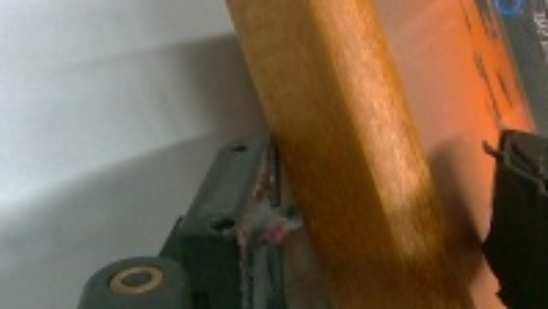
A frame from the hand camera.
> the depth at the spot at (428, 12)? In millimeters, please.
111
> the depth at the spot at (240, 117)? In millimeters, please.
138
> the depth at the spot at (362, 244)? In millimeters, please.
85
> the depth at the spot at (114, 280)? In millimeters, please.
68
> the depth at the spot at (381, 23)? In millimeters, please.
84
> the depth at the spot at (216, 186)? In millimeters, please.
81
